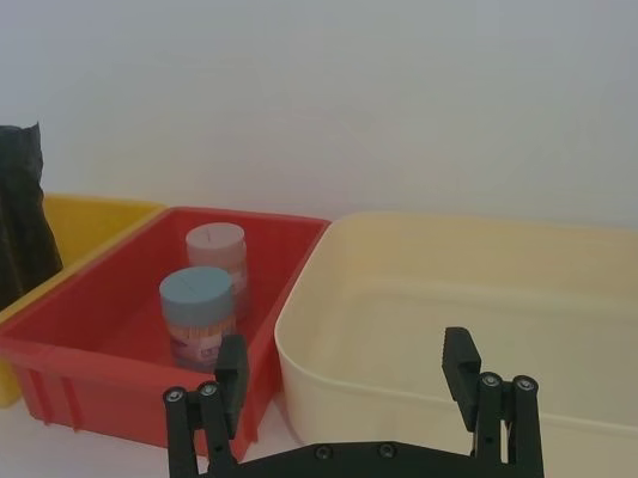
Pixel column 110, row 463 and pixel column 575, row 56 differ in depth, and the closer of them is pixel column 110, row 463.
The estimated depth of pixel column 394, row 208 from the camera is 51.2cm.
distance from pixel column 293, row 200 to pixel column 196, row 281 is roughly 21.4cm
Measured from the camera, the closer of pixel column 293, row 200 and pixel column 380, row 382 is pixel column 380, row 382.
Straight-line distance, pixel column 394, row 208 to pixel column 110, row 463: 35.0cm.
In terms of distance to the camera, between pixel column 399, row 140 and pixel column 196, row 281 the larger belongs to pixel column 399, row 140.
